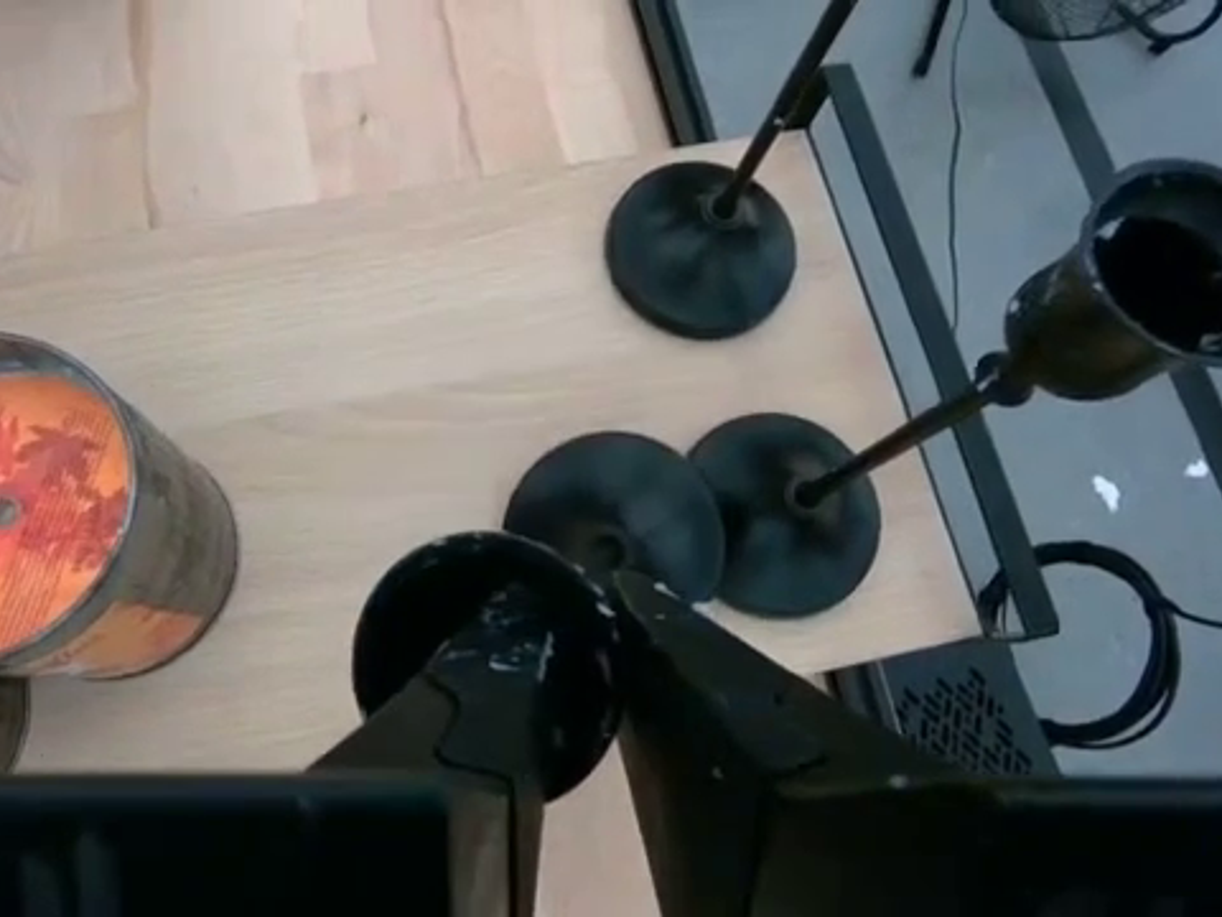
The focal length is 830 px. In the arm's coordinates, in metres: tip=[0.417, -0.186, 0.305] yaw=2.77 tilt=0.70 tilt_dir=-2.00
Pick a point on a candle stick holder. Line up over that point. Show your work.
Candle stick holder: at (469, 645)
Going straight down, the gripper lands at: (503, 693)
Offset right in the picture ≈ -0.014 m
Offset up in the picture ≈ -0.009 m (as if seen from straight overhead; perspective puts the point's pixel above the landing spot)
Picture right, in the arm's axes = (cos(yaw), sin(yaw)) = (cos(2.77), sin(2.77)) = (-0.932, 0.363)
Picture up, in the arm's axes = (-sin(yaw), cos(yaw)) = (-0.363, -0.932)
Move = offset right · picture right + offset up · picture up = -0.014 · (-0.932, 0.363) + (-0.009) · (-0.363, -0.932) = (0.016, 0.003) m
Goal = tip + move = (0.417, -0.186) + (0.016, 0.003) = (0.433, -0.183) m
Length of the move = √(0.016² + 0.003²) = 0.016 m
Lined up already (within 0.02 m)? 0.016 < 0.02, so yes
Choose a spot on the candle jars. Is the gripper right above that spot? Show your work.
Candle jars: at (1, 513)
Going straight down, the gripper lands at: (503, 693)
Offset right in the picture ≈ -0.121 m
Offset up in the picture ≈ 0.033 m
Picture right, in the arm's axes = (cos(yaw), sin(yaw)) = (cos(2.77), sin(2.77)) = (-0.932, 0.363)
Picture up, in the arm's axes = (-sin(yaw), cos(yaw)) = (-0.363, -0.932)
Move = offset right · picture right + offset up · picture up = -0.121 · (-0.932, 0.363) + 0.033 · (-0.363, -0.932) = (0.101, -0.075) m
Goal = tip + move = (0.417, -0.186) + (0.101, -0.075) = (0.518, -0.261) m
Length of the move = √(0.101² + (-0.075)²) = 0.126 m
Lined up (within 0.02 m)? 0.126 ≥ 0.02, so no
